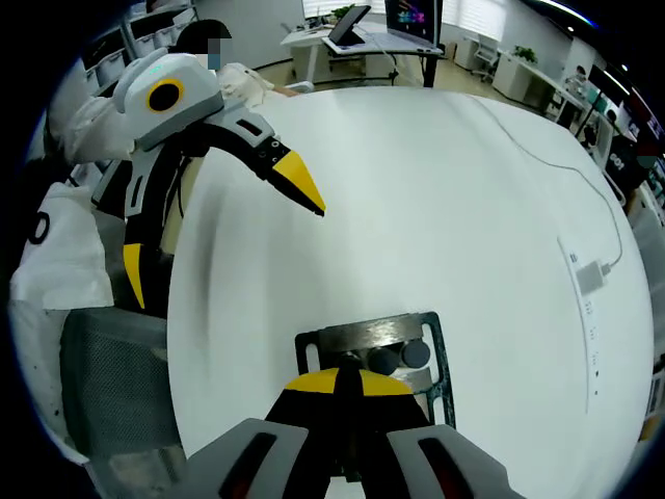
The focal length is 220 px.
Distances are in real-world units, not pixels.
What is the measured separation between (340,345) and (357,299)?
64 millimetres

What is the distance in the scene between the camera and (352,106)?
0.352 metres

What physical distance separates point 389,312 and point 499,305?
0.420ft

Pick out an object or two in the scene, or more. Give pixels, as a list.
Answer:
- vise [317,344]

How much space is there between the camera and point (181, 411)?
0.169 meters

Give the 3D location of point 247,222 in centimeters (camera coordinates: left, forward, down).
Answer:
(11.9, 25.8, -5.3)

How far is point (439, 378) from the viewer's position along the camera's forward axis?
0.569 ft

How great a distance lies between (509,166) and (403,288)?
0.307 metres

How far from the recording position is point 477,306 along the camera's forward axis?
7.80 inches

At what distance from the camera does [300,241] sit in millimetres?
241

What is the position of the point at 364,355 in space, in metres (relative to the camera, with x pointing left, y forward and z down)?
(-0.016, 0.149, 0.065)

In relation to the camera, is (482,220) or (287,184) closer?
(287,184)

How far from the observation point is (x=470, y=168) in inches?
10.65

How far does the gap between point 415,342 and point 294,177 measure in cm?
13.7

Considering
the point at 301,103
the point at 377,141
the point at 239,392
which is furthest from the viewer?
the point at 301,103

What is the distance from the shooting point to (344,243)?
23.6cm

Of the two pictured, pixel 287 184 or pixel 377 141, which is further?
pixel 377 141

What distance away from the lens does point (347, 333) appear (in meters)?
0.159
